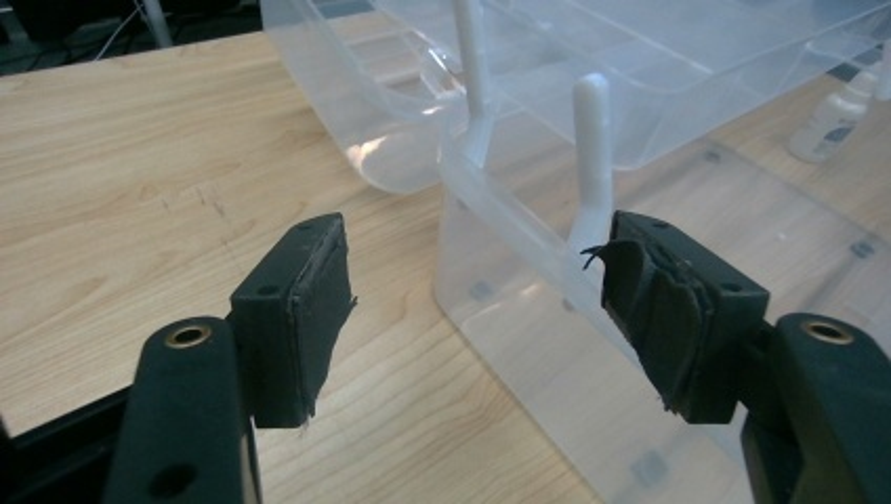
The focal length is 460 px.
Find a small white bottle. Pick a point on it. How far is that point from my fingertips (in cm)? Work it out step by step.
Where the fingertips would meet: pixel (484, 282), depth ≈ 11.4 cm
Small white bottle: pixel (814, 141), depth ≈ 37.9 cm
Ahead = object depth − fingertip depth = 37.9 − 11.4 = 26.5 cm
Right of the fingertips ≈ 30.0 cm
Down from the fingertips ≈ -10.0 cm
Total distance = √(ahead² + right² + down²) = √(26.5² + 30.0² + (-10.0)²) = 41.3 cm
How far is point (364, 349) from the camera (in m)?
0.231
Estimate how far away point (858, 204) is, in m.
0.355
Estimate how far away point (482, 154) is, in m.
0.183
